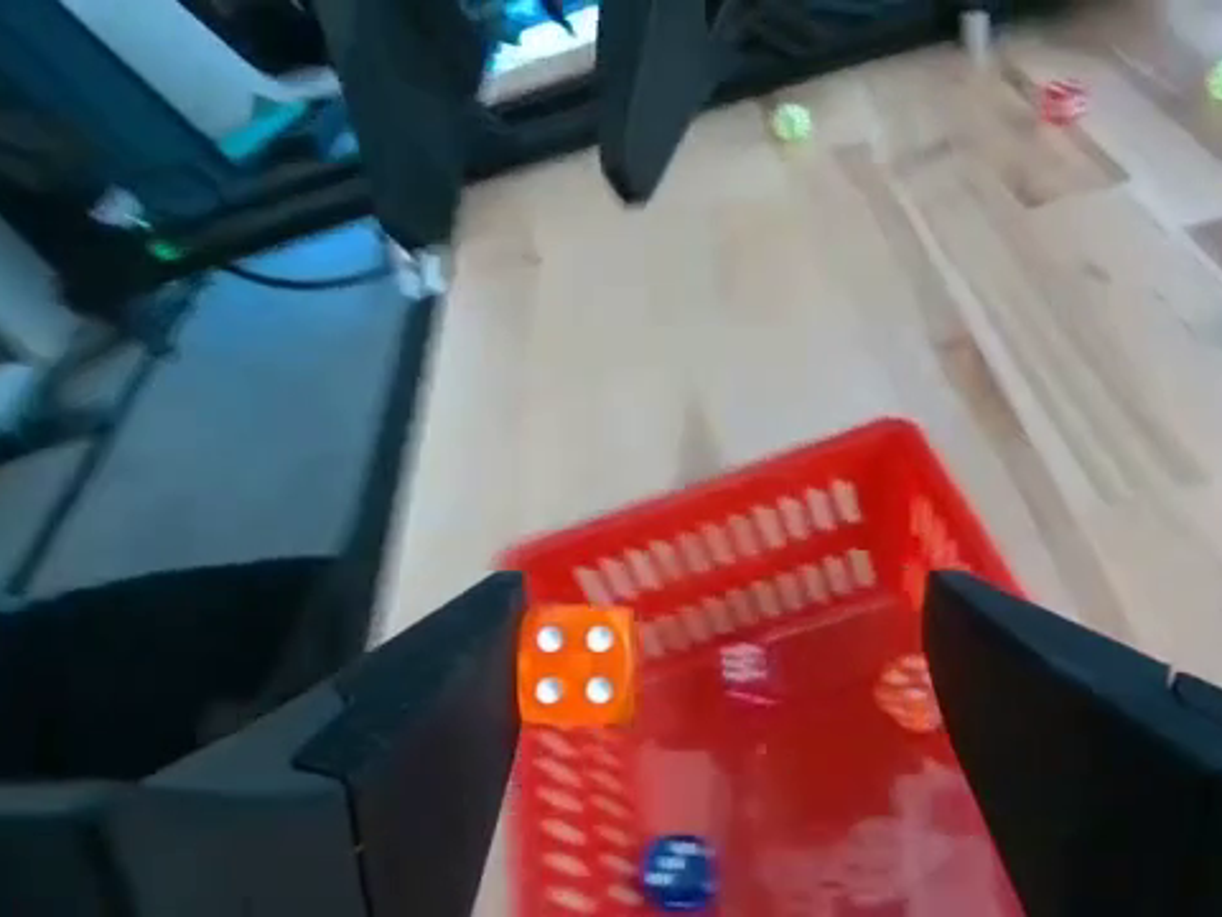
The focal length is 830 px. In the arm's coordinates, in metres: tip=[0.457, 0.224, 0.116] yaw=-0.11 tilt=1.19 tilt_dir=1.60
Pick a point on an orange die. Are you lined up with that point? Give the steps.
Orange die: at (574, 668)
Where the gripper would land if lowered straight down: (877, 896)
Gap right in the image ~ -0.021 m
Gap up in the image ~ -0.008 m (as if seen from straight overhead; perspective puts the point's pixel above the landing spot)
Image right, in the arm's axes = (cos(yaw), sin(yaw)) = (cos(-0.11), sin(-0.11)) = (0.994, -0.110)
Image up, in the arm's axes = (-sin(yaw), cos(yaw)) = (0.110, 0.994)
Move = gap right * image right + gap up * image up = -0.021 * (0.994, -0.110) + (-0.008) * (0.110, 0.994) = (-0.022, -0.006) m
Target = tip + move = (0.457, 0.224) + (-0.022, -0.006) = (0.435, 0.218) m
Distance to move = sqrt((-0.022)**2 + (-0.006)**2) = 0.023 m
Lined up (within 0.02 m)? 0.023 >= 0.02, so no
